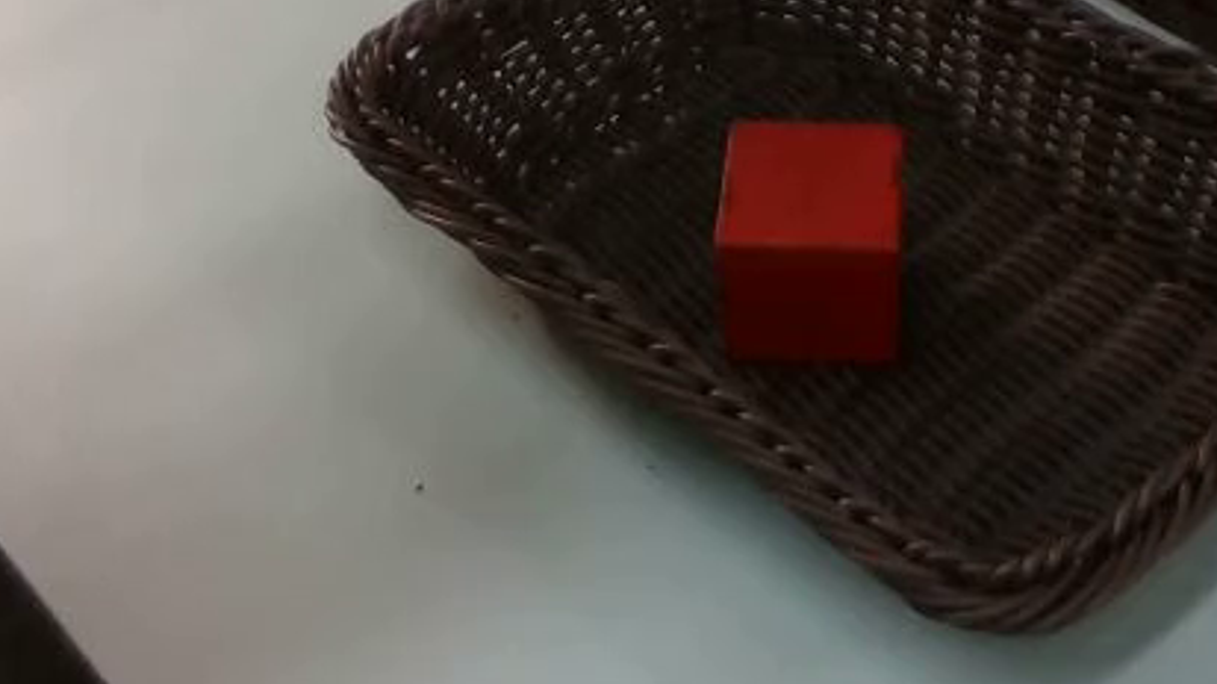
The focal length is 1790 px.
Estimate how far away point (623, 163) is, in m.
0.577
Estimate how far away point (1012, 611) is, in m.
0.400
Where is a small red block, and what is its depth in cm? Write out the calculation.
Pixel: (808, 237)
Opposite edges: (806, 361), (811, 126)
Span in the image = √((811 − 806)² + (361 − 126)²) = 235 px
Real span ≈ 6.6 cm
Depth = focal length × real span ÷ span in the image = 1790 × 6.6 ÷ 235 = 50.3 cm
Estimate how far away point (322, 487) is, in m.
0.502
